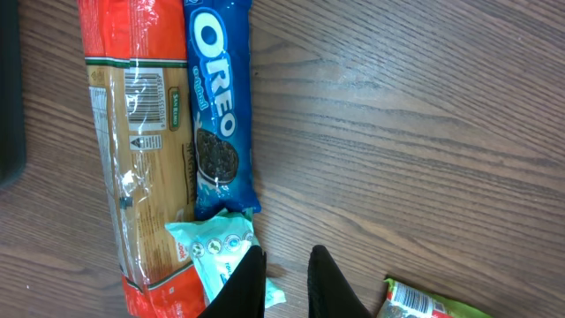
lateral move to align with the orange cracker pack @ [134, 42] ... Left 99 millimeters
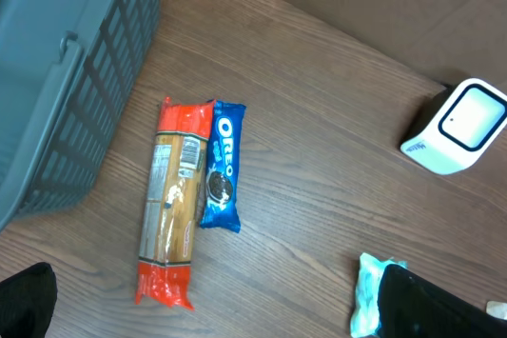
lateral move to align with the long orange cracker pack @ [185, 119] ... Left 40 millimeters
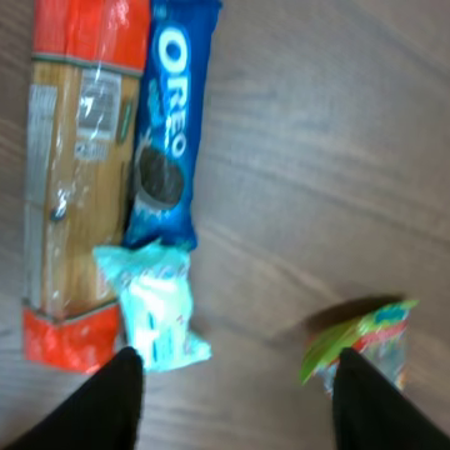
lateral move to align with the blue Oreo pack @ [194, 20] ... Left 26 millimeters
